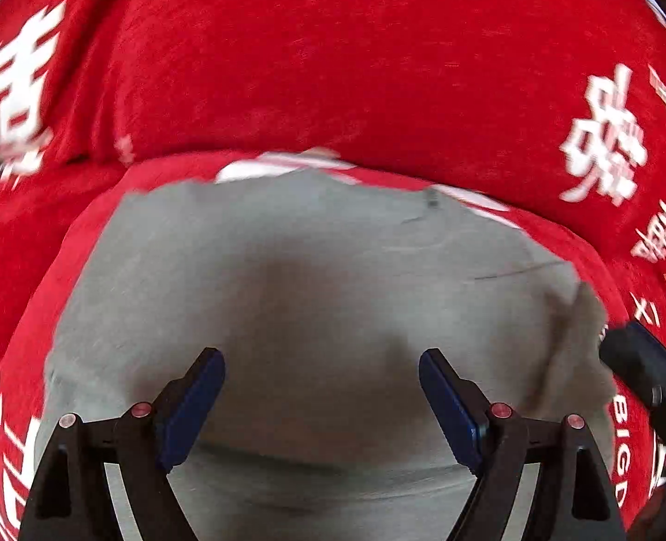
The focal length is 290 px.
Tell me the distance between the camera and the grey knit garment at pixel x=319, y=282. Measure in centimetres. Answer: 18.1 cm
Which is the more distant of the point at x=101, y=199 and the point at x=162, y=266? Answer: the point at x=101, y=199
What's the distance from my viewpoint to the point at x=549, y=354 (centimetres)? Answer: 16.9 cm
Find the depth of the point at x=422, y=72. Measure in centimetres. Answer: 18.7 cm
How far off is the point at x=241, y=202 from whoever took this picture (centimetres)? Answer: 21.2 cm
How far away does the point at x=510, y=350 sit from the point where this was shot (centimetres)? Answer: 16.8 cm
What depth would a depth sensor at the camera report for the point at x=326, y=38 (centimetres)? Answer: 17.3 cm
